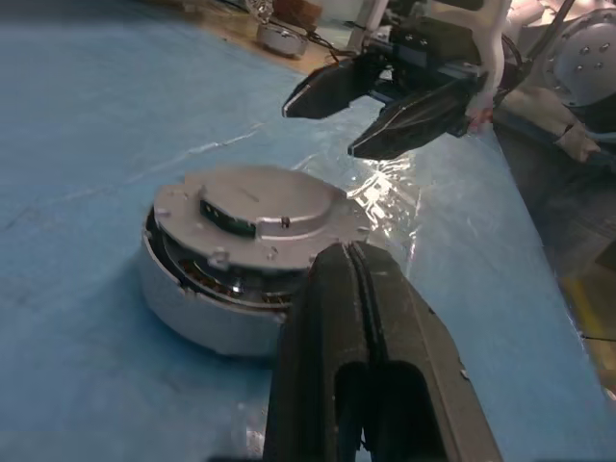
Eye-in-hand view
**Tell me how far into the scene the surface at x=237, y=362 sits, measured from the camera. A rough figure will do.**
The depth is 15 centimeters.

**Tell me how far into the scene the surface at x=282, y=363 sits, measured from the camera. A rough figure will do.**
The depth is 6 centimeters.

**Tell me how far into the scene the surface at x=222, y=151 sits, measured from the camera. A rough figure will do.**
The depth is 29 centimeters.

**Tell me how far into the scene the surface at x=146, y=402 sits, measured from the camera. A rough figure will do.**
The depth is 13 centimeters.

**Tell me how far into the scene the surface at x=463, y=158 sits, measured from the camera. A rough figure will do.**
The depth is 50 centimeters.

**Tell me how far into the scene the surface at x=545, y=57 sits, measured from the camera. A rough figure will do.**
The depth is 27 centimeters.

